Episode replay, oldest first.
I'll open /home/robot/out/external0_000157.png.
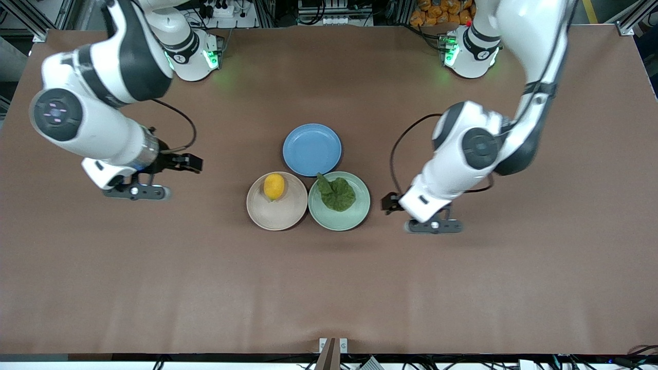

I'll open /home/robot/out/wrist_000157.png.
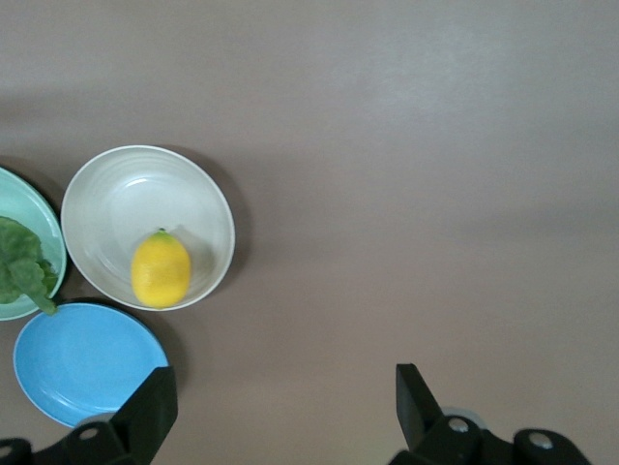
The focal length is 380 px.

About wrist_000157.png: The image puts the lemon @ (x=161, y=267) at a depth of 394 mm.
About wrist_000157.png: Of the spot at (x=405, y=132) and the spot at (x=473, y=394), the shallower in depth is the spot at (x=405, y=132).
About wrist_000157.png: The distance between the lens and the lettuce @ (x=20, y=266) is 432 mm.
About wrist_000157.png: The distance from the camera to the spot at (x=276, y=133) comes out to 420 mm.
